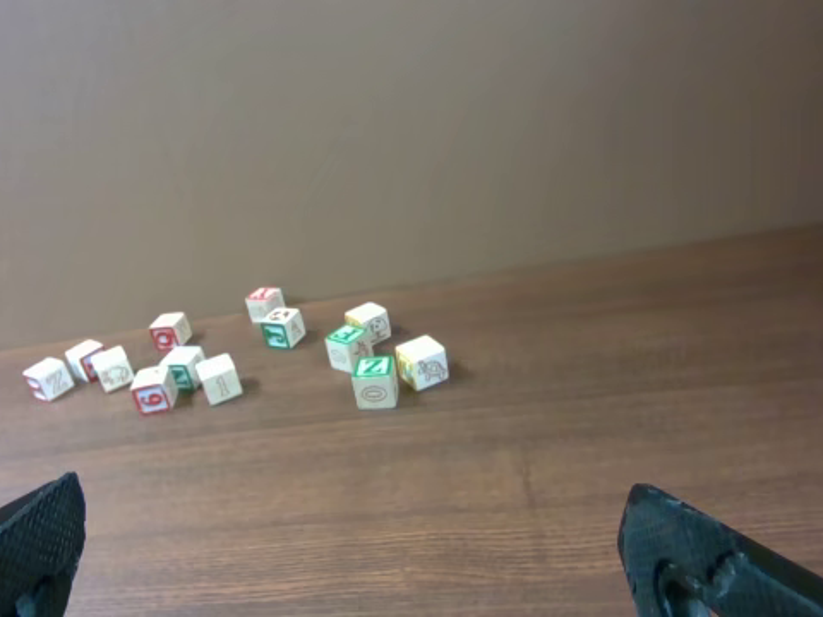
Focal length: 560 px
State whether the dog cube seen at (420, 353) appears left or right of the gripper.

right

Is the mostly plain white cube seen at (218, 376) positioned to the left or right of the gripper in this frame?

left

How far is the dog cube seen at (420, 353) beyond where the jaws currently end, along the gripper axis?

31.3 cm

